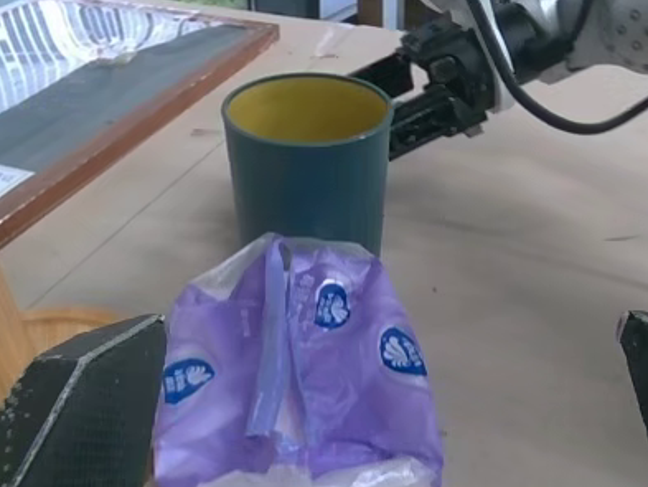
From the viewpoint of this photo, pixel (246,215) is 0.317 m away.
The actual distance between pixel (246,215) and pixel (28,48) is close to 0.412 m.
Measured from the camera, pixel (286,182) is 0.293 m away.
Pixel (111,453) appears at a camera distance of 0.077 m.
